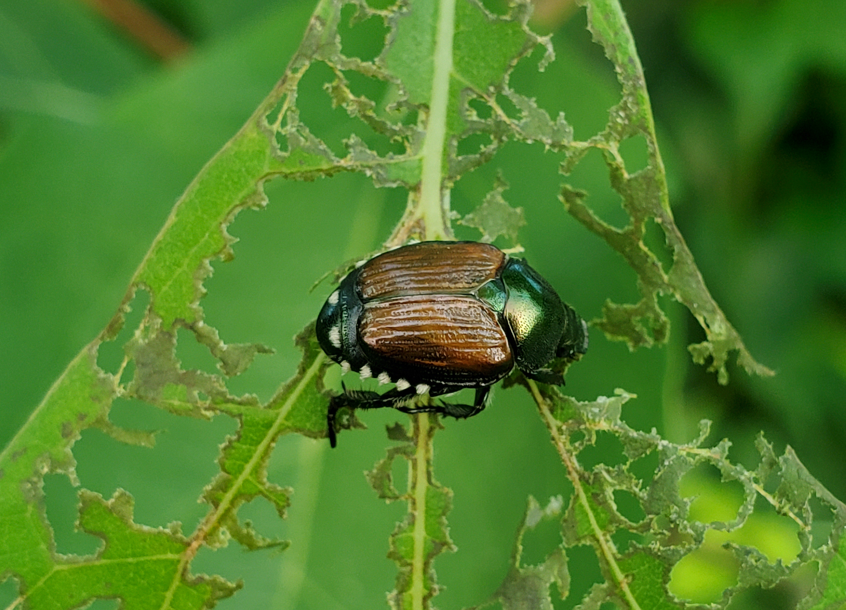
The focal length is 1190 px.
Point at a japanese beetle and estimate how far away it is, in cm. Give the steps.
Location: (443, 325)
Endpoints: (319, 338), (578, 315)
Size in pixels = √((578 - 319)² + (338 - 315)²) = 260 px
Actual size ≈ 1.1 cm
Distance from the camera = focal length × actual size / size in pixels = 1190 × 1.1 / 260 = 5.0 cm
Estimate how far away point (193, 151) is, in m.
0.060
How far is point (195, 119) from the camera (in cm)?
6.0
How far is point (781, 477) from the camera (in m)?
0.045
